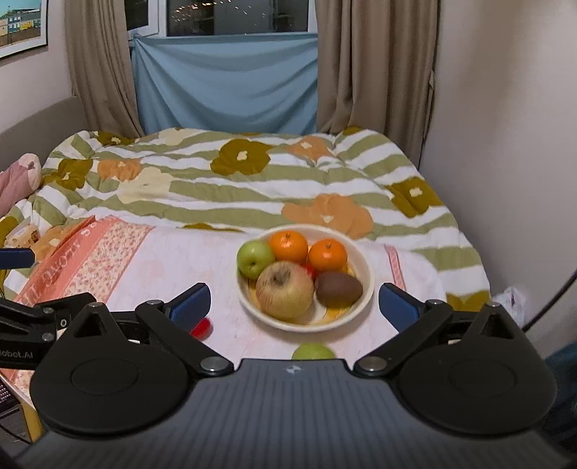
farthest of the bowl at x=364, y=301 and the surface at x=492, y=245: The surface at x=492, y=245.
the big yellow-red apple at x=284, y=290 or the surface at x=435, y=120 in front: The big yellow-red apple at x=284, y=290.
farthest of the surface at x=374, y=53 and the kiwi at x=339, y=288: The surface at x=374, y=53.
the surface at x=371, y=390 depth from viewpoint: 1.9 inches.
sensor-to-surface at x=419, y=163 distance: 56.5 inches.
